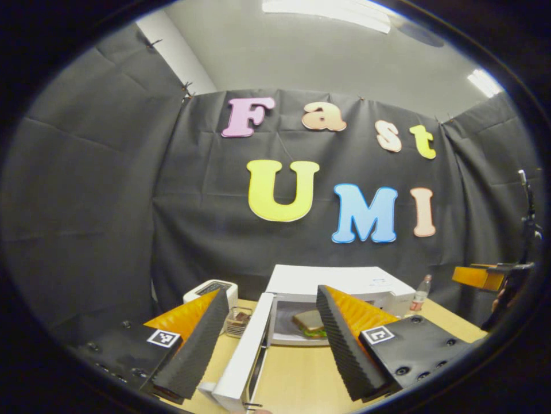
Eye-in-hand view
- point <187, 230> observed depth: 79.8 centimetres
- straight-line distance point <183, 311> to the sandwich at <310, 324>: 55.5 centimetres
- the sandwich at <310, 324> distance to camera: 48.1 centimetres
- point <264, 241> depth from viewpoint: 80.3 centimetres
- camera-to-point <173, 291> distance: 77.4 centimetres
